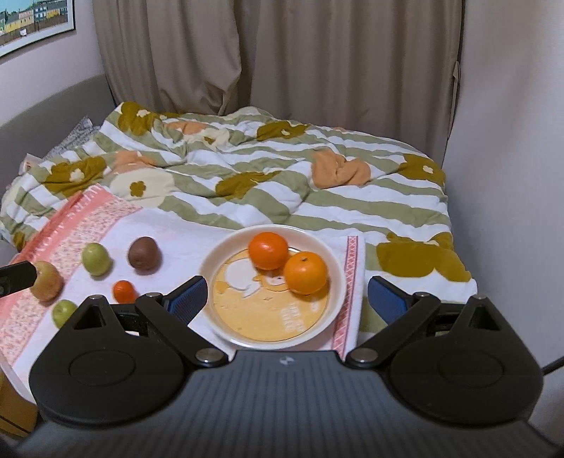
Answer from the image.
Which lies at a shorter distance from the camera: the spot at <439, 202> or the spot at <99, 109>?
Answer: The spot at <439, 202> is closer to the camera.
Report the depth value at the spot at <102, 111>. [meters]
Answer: About 1.356 m from the camera.
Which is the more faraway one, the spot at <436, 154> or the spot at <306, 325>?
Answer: It's the spot at <436, 154>.
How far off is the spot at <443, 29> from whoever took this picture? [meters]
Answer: I'd say 0.830 m.
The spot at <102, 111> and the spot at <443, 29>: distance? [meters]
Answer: I'd say 2.056 m.
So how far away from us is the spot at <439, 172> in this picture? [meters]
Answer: I'd say 0.960 m.
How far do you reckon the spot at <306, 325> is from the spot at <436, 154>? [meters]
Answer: Estimated: 1.239 m.
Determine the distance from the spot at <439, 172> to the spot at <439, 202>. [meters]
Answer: I'd say 0.267 m.
